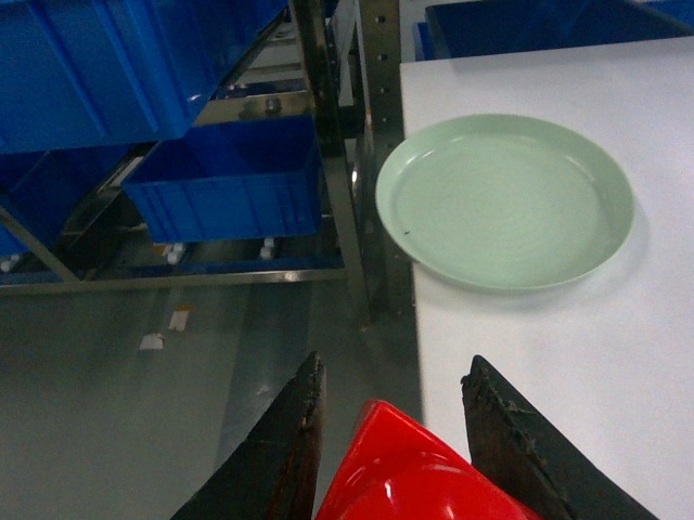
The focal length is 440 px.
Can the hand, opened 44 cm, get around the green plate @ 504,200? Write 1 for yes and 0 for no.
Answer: 1
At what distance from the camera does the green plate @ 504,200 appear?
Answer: From where the picture was taken, the green plate @ 504,200 is about 36.3 cm away.
